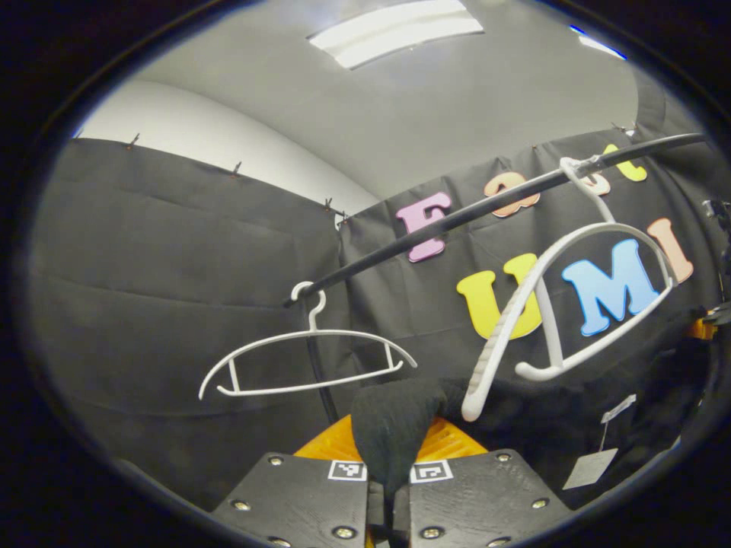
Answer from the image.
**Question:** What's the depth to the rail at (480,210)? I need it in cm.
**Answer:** 25.7 centimetres

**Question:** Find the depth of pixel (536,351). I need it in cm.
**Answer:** 67.9 centimetres

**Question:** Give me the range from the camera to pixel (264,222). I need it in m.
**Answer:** 1.135 metres

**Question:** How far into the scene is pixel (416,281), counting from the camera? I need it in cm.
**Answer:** 111.0 centimetres

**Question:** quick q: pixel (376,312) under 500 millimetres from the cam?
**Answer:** no

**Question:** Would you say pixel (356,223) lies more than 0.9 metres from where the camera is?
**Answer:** yes

